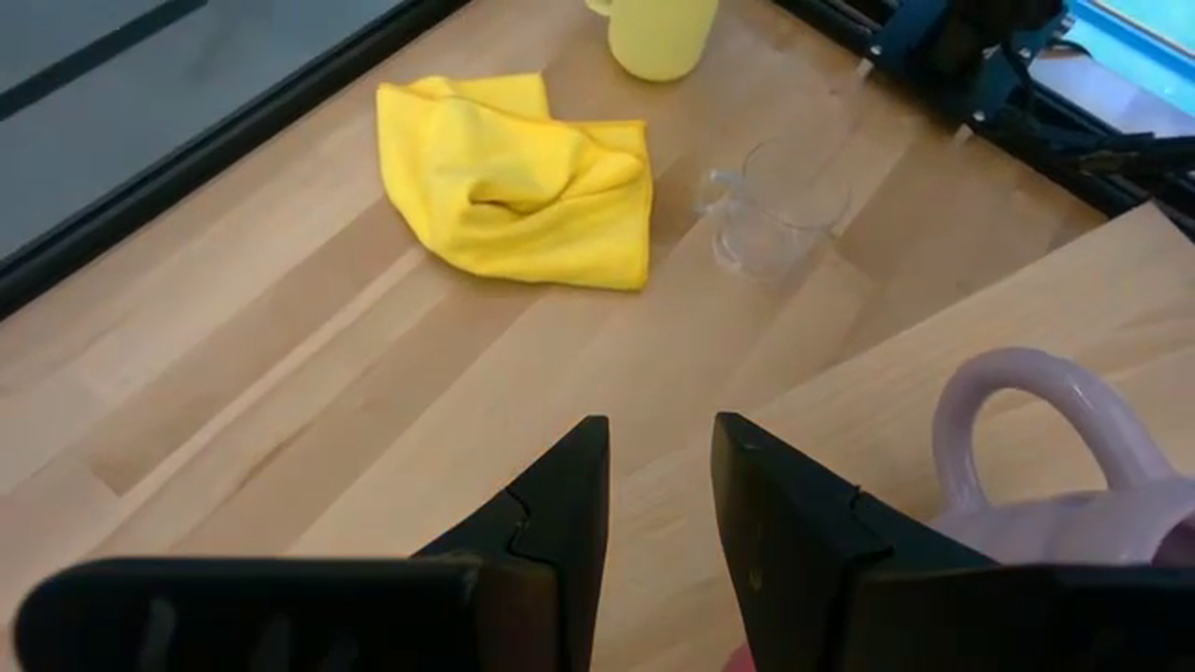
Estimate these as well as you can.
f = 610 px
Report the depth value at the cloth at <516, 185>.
427mm
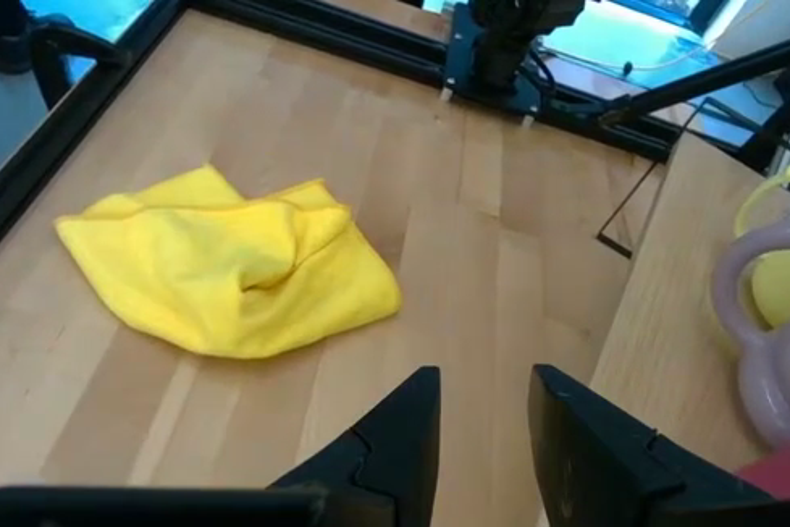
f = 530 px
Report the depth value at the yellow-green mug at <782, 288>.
305mm
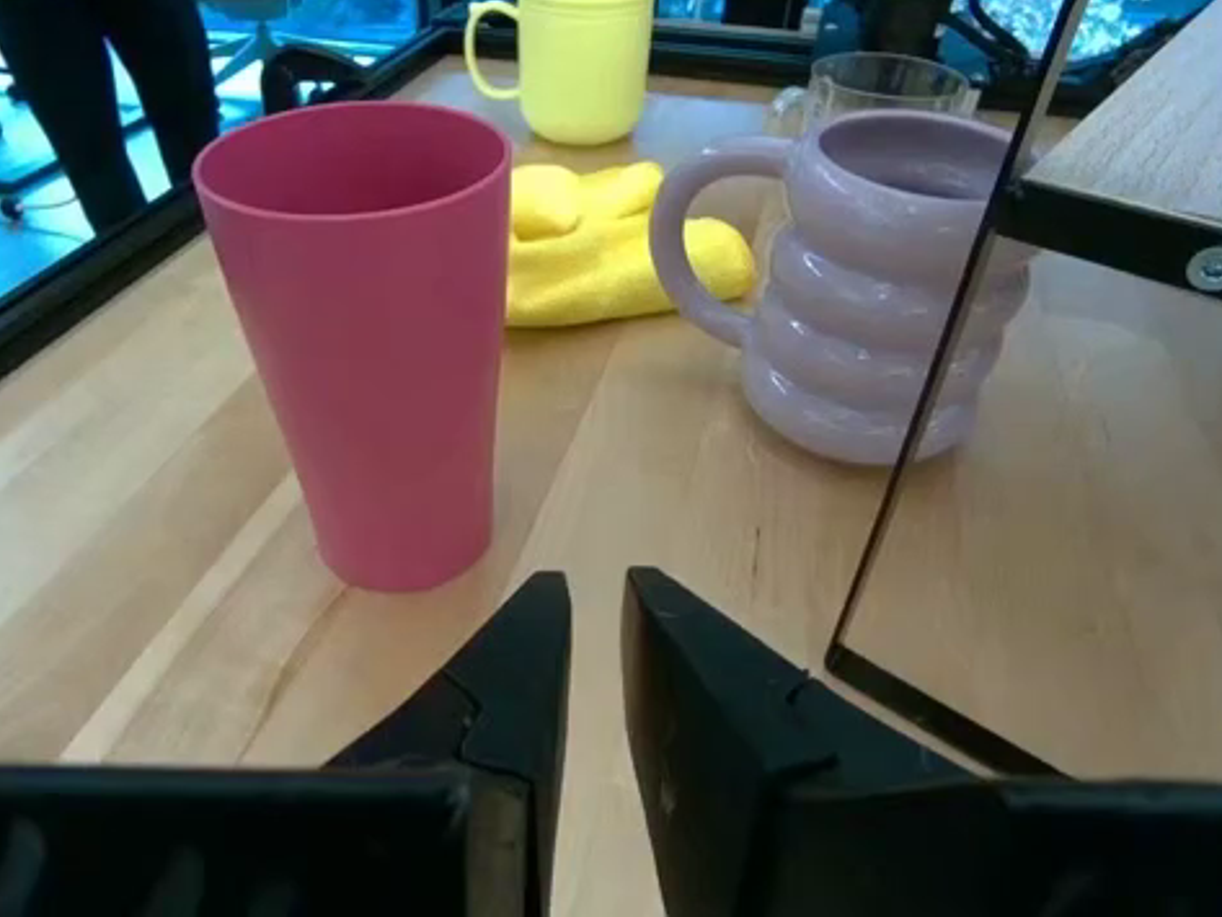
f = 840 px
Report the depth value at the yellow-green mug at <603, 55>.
522mm
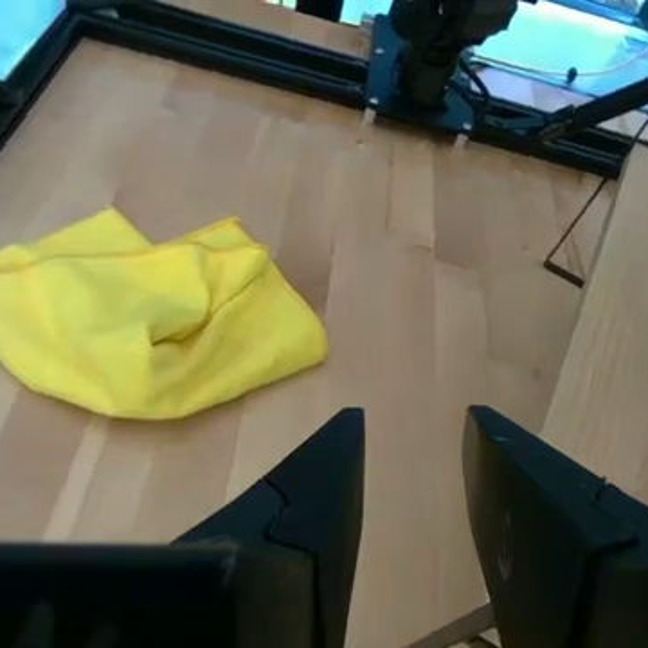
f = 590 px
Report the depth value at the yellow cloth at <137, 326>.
355mm
